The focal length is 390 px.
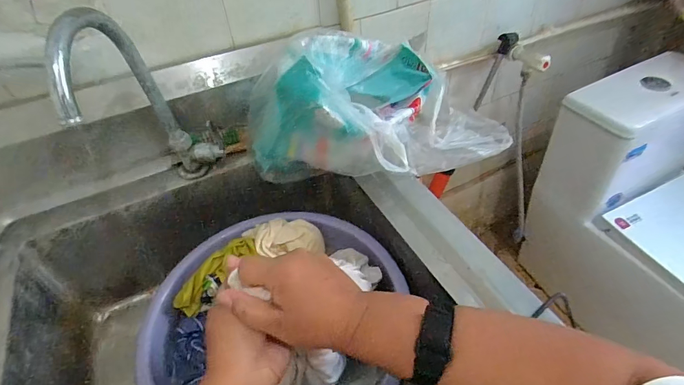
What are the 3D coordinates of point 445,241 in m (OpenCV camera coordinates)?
(0.123, 0.059, 0.462)

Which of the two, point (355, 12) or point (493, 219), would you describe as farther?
point (493, 219)

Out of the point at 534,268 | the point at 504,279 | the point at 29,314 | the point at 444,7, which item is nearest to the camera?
the point at 504,279

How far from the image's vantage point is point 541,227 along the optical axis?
40.55 inches

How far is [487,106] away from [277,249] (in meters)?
0.69

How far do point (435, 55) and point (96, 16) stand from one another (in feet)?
1.92

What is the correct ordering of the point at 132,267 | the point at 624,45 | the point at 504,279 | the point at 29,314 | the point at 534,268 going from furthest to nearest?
1. the point at 534,268
2. the point at 624,45
3. the point at 132,267
4. the point at 29,314
5. the point at 504,279

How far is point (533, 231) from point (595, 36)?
51.8 cm

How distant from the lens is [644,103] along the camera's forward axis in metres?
0.82

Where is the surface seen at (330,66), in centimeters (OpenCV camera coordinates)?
(-1.5, -16.4, 50.4)

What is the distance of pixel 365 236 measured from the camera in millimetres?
560

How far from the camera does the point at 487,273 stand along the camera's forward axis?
438 mm

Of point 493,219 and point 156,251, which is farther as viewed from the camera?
point 493,219

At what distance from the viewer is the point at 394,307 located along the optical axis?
1.059 feet

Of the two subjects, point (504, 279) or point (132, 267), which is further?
point (132, 267)

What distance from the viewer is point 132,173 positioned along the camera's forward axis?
1.898ft

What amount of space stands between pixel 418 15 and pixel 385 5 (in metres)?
0.08

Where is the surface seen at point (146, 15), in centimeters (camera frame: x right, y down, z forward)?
(-25.0, -22.6, 49.8)

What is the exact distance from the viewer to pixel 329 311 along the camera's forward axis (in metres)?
0.32

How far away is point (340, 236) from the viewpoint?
1.877ft

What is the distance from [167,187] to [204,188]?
5.1 cm

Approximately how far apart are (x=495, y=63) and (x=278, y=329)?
745mm

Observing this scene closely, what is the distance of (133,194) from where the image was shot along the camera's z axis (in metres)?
0.55
